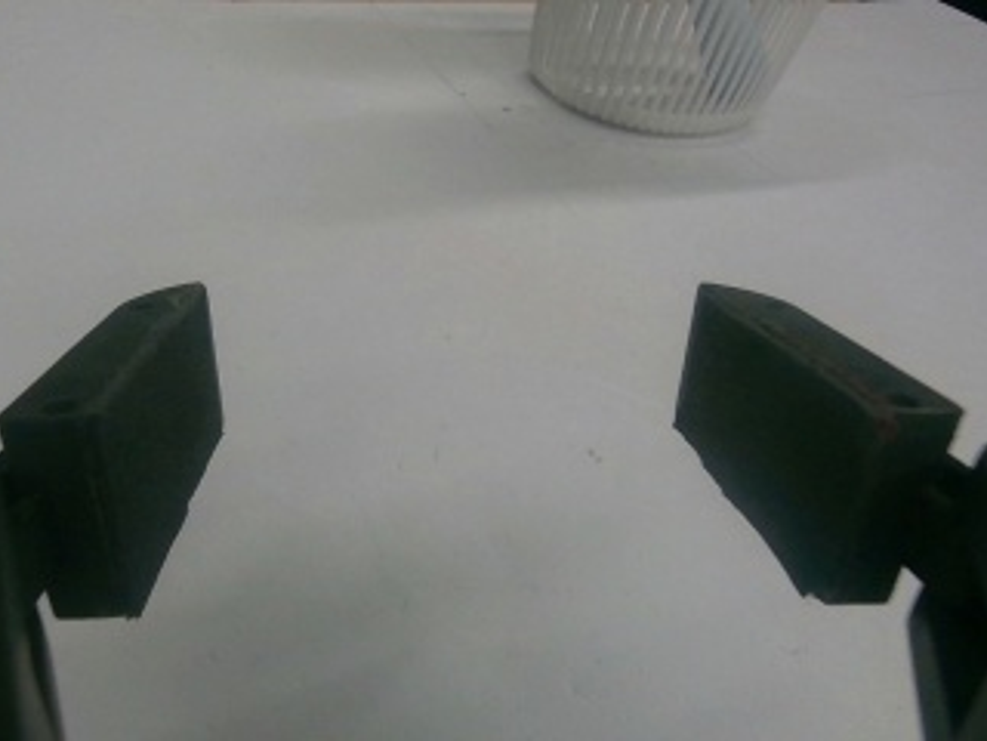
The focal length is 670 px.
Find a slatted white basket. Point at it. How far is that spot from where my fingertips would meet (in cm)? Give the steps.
Where the fingertips would meet: at (446, 342), depth ≈ 10.8 cm
Slatted white basket: at (664, 66), depth ≈ 29.4 cm
Forward = object depth − fingertip depth = 29.4 − 10.8 = 18.6 cm
Right of the fingertips ≈ 10.4 cm
Down from the fingertips ≈ -13.0 cm
Distance = √(forward² + right² + down²) = √(18.6² + 10.4² + (-13.0)²) = 25.0 cm
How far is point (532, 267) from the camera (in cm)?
23.4
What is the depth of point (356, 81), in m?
0.315
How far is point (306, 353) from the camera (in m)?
0.189
